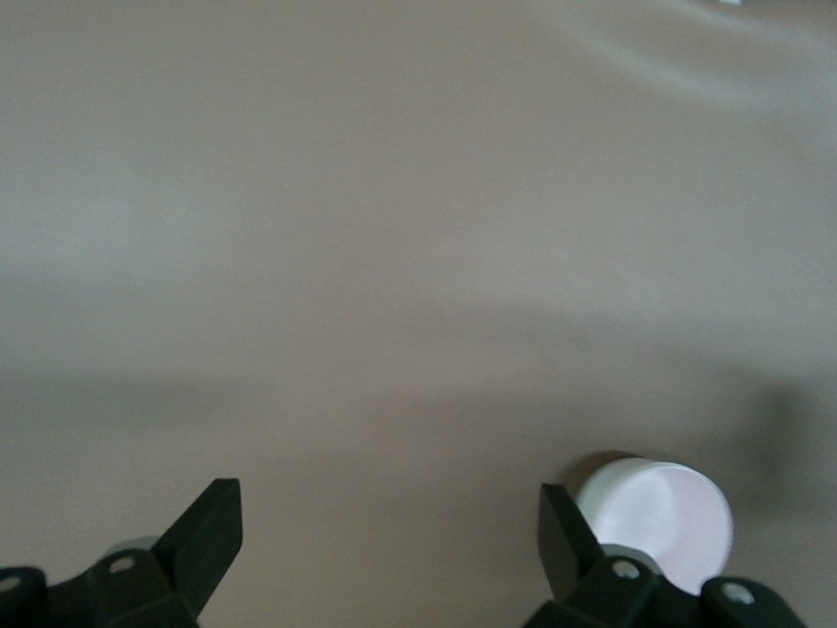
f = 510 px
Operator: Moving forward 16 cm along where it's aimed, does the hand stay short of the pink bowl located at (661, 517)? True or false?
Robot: true
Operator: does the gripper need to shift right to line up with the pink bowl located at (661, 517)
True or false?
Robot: true
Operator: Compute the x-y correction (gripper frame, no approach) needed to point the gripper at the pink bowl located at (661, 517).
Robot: 21.1 cm to the right / 12.7 cm down
